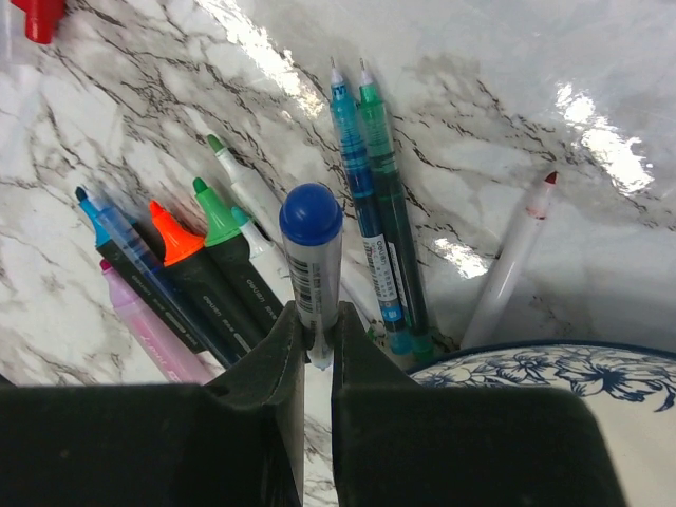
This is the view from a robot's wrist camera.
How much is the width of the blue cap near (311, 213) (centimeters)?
1.2 cm
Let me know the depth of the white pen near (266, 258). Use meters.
0.165 m
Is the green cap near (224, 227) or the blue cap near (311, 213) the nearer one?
The blue cap
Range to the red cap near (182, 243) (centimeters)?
18.3 cm
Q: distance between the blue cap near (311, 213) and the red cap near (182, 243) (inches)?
4.8 in
